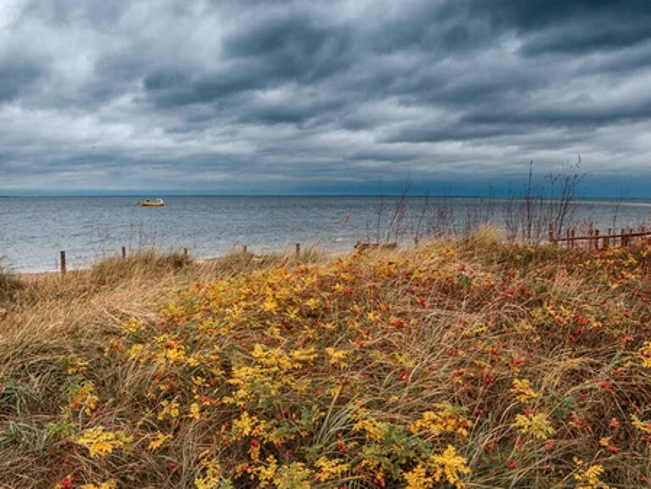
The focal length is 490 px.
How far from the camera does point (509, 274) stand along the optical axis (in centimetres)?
636

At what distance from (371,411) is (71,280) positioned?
7429 millimetres

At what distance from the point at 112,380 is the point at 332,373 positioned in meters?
1.72

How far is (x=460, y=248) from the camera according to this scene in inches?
357

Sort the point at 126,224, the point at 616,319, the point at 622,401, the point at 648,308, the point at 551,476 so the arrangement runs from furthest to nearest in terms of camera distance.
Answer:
the point at 126,224, the point at 648,308, the point at 616,319, the point at 622,401, the point at 551,476

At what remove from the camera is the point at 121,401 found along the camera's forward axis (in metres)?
3.42

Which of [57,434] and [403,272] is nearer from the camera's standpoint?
[57,434]

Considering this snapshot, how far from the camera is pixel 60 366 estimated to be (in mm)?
3852

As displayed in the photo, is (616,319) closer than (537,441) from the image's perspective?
No

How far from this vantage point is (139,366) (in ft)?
11.8

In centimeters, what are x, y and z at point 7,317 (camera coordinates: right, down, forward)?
(-349, 80, 512)

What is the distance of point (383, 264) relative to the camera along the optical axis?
5706 millimetres

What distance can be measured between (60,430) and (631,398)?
403 cm

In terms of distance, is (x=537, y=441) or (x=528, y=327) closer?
(x=537, y=441)

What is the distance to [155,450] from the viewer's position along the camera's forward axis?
2.88 m

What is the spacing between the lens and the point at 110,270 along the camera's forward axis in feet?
31.4

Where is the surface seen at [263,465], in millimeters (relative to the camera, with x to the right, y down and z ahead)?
(-369, 1292, 2834)

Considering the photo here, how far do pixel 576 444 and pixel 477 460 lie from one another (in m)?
0.74

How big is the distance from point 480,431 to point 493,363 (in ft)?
2.76

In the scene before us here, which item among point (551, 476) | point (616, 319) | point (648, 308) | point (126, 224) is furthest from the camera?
point (126, 224)

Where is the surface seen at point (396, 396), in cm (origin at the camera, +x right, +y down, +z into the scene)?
(44, 96, 311)

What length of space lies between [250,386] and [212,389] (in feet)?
2.06

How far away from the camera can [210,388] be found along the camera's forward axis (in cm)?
347
